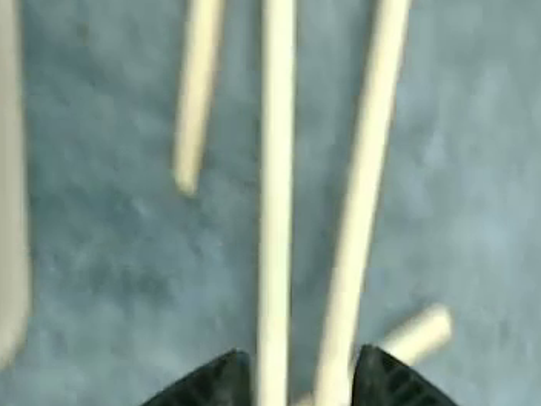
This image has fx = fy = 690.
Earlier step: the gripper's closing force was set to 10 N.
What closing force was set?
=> The closing force was set to 10 N.
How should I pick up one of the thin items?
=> Grip gently across its width
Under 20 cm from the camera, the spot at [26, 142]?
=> Yep.
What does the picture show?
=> Several pale, thin sticks lie on a blue-grey surface, with dark gripper fingertips at the bottom edge and a pale rounded object at the left.
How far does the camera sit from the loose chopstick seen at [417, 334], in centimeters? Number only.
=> 13.9
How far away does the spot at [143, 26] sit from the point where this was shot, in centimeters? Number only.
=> 13.9
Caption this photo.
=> Pale sticks beneath a robot gripper
